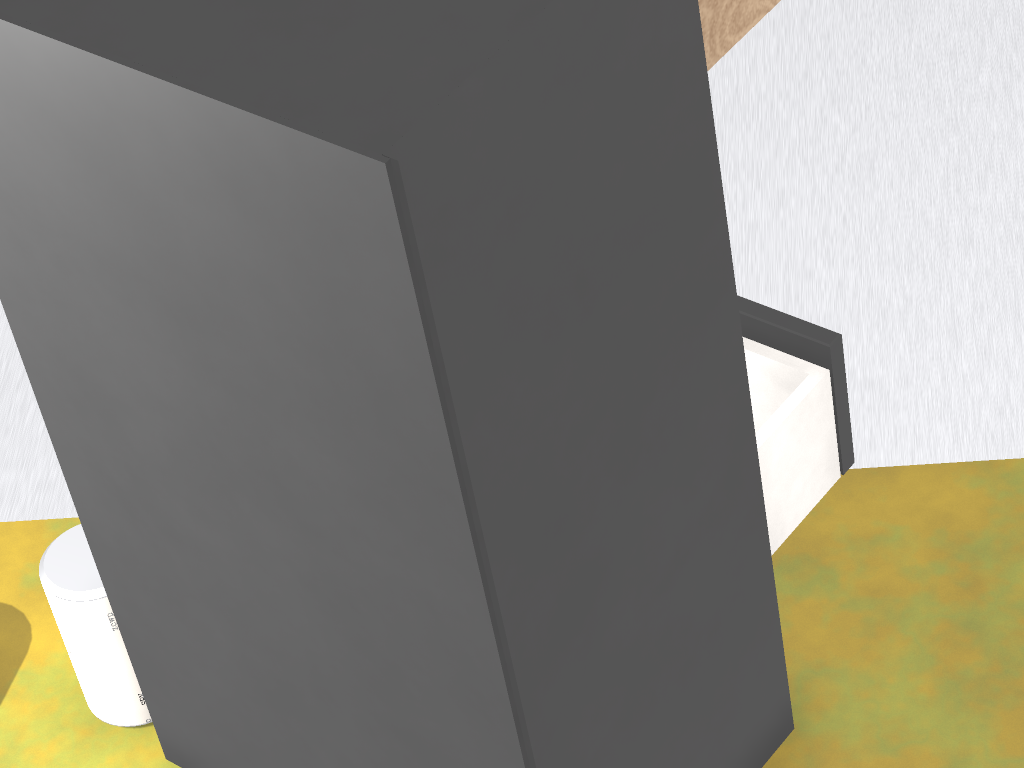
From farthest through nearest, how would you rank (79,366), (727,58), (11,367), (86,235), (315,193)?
(727,58) → (11,367) → (79,366) → (86,235) → (315,193)

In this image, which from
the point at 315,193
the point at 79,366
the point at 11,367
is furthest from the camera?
the point at 11,367

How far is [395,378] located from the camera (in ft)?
4.294

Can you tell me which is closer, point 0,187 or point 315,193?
point 315,193

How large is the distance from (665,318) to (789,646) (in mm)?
387

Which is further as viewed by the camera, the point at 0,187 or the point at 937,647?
the point at 937,647

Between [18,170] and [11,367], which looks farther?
[11,367]

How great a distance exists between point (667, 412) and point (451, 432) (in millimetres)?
178

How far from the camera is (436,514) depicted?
1.363 m

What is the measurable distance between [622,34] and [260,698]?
1.614 ft

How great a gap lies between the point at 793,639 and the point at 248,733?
33.7cm

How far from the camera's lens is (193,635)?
1.620 meters

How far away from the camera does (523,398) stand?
52.90 inches

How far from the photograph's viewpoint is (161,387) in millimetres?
1457

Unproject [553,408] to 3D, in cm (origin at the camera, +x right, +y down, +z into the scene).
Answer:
(2.0, 1.2, 136.8)

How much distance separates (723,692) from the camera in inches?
63.42

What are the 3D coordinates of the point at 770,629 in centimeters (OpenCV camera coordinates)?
(14.5, 13.8, 163.2)

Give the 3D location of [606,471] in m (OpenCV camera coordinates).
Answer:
(0.046, 0.043, 1.427)

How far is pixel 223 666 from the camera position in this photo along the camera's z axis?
162.1 cm

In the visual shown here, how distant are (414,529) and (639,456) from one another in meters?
0.131

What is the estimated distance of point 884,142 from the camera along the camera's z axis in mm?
3282

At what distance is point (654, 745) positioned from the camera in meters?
1.565

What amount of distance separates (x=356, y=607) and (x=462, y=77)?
34.3 cm
